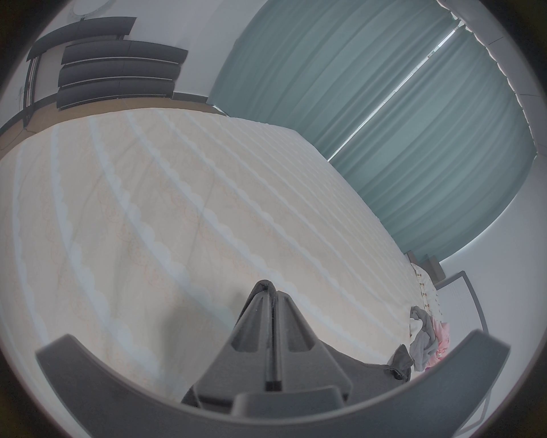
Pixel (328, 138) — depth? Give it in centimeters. It's roughly 114.2 cm from the lens.
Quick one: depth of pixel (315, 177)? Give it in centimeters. It's about 54.0 cm away.
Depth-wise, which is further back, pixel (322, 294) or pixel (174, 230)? I'd go with pixel (322, 294).
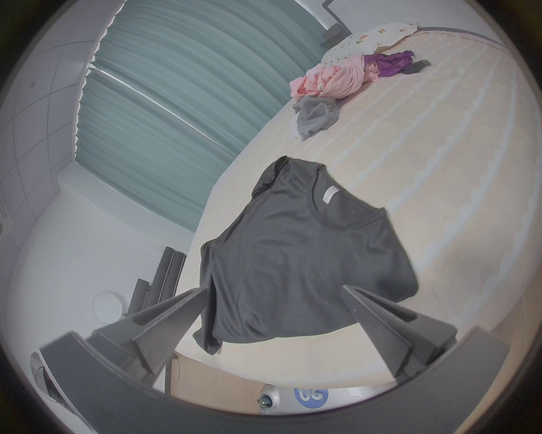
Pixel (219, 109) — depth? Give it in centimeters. It's roughly 123.6 cm from the lens.
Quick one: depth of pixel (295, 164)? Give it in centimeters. It's about 36.3 cm away.
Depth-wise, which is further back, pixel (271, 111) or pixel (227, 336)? I'd go with pixel (271, 111).
